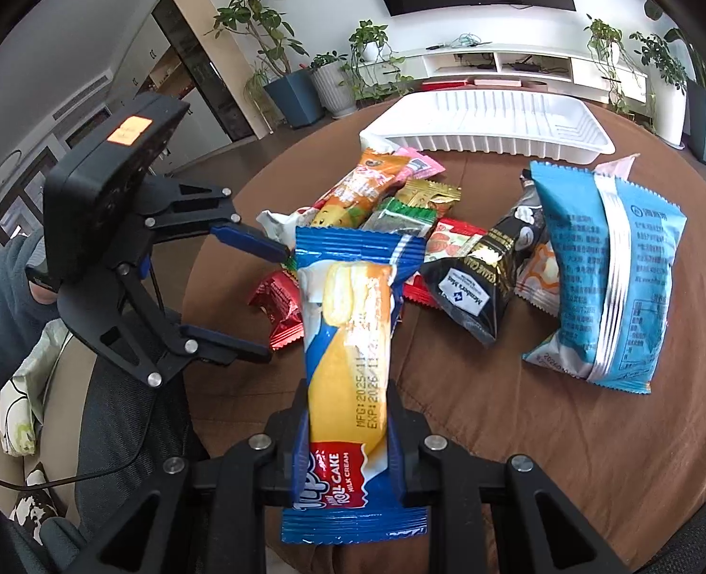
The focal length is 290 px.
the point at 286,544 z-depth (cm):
9.5
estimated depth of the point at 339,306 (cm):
10.4
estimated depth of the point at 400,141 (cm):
26.7
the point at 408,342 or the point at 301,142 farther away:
point at 301,142
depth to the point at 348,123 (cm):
42.8
